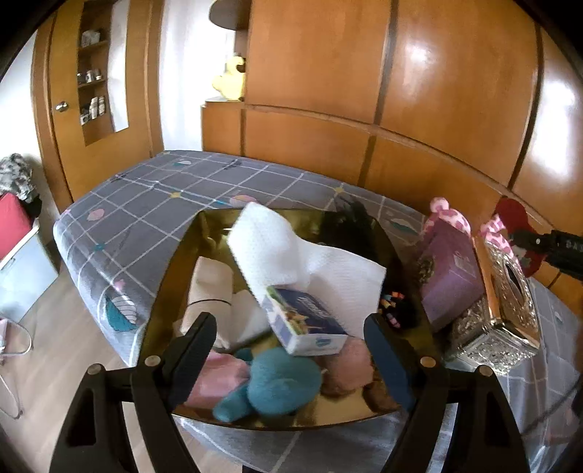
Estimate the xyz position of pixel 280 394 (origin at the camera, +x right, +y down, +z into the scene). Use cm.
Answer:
(-0.6, 9.4, 13.0)

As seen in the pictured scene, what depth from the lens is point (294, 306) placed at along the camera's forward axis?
7.61 inches

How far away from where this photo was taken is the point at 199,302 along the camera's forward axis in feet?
0.679

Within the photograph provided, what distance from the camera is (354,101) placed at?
1.412 feet

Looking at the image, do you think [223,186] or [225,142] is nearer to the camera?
[223,186]

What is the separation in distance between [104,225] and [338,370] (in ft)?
1.663

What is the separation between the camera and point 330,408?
0.179 m

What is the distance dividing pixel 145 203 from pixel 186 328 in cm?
37.9

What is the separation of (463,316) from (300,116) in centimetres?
57.4

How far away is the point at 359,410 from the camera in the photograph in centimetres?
17.6

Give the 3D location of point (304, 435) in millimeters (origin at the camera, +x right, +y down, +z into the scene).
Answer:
(14, 167, 155)

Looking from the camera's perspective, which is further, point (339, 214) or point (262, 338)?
point (339, 214)

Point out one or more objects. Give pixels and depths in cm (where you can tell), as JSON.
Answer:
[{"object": "grey checked bed cover", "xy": [146, 204], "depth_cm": 41.9}, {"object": "small tissue pack", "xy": [306, 322], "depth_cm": 17.4}, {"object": "white paper towel", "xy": [292, 255], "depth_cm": 22.8}, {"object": "purple box", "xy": [448, 269], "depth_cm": 18.7}, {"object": "silver tissue box", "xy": [507, 313]}, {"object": "gold tray", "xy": [175, 269], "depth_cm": 24.4}]

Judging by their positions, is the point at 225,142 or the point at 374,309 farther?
the point at 225,142

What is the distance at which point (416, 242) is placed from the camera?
14.98 inches

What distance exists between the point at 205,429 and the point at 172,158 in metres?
0.768

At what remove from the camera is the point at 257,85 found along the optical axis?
505mm
